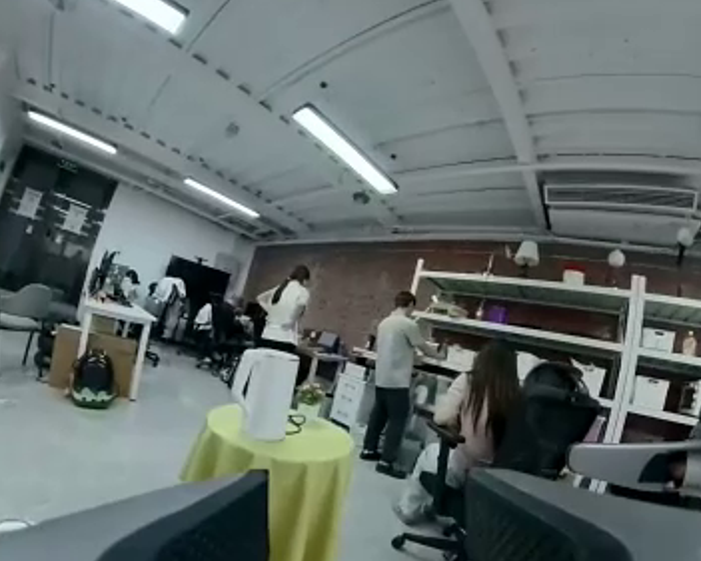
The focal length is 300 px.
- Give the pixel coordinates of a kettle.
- 268,392
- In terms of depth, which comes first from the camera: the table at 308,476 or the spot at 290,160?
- The table at 308,476.
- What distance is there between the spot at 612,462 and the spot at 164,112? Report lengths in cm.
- 411 centimeters.
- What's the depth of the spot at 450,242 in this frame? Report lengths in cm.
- 359 centimeters.
